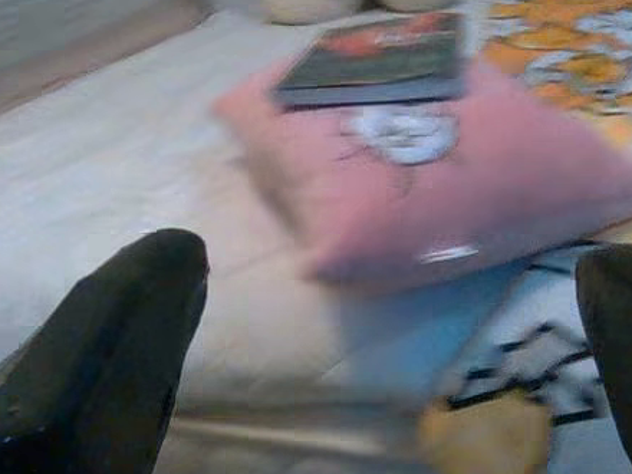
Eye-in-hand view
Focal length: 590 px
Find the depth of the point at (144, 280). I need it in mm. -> 81
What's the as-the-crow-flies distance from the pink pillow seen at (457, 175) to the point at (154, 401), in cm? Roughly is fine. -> 31
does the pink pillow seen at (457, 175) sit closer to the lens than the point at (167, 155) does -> Yes
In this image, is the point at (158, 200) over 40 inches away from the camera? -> No
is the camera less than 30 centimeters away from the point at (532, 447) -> No
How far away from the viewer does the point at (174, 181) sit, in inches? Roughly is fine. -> 26
